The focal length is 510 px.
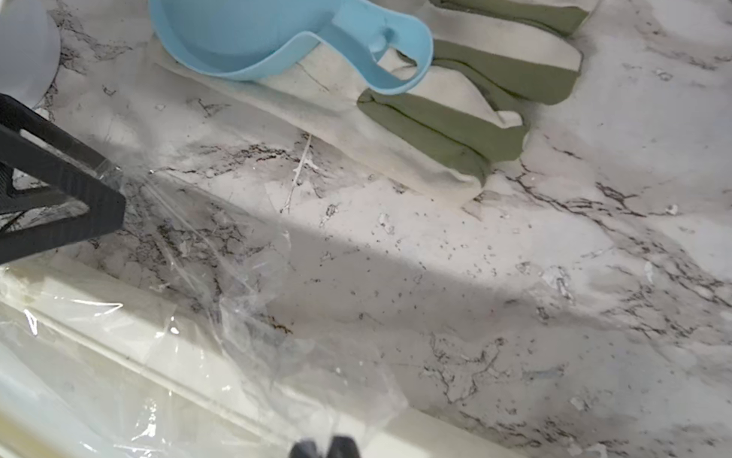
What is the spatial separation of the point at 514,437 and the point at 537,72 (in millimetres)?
166

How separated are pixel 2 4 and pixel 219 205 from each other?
0.498ft

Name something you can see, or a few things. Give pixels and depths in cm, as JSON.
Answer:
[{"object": "plastic wrap", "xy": [201, 379], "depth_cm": 21.0}]

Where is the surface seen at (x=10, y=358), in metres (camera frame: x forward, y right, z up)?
(0.235, -0.175, -0.059)

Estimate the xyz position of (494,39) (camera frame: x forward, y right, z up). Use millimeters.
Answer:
(271, 67, 94)

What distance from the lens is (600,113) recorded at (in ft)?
0.872

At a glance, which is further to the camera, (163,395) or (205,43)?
(205,43)

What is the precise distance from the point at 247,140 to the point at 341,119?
2.55 inches

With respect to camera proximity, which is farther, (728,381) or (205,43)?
(205,43)

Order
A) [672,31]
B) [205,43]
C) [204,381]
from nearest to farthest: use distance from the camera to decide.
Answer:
[204,381]
[672,31]
[205,43]

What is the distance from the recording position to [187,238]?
1.005 feet

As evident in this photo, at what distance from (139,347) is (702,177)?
0.266 meters

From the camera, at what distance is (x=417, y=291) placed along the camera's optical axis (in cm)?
27.3

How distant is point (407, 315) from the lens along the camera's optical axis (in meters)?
0.272

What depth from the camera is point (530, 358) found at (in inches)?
10.12

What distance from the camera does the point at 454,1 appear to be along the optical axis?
0.279 m

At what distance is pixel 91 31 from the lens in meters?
0.350

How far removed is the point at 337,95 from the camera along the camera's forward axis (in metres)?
0.291
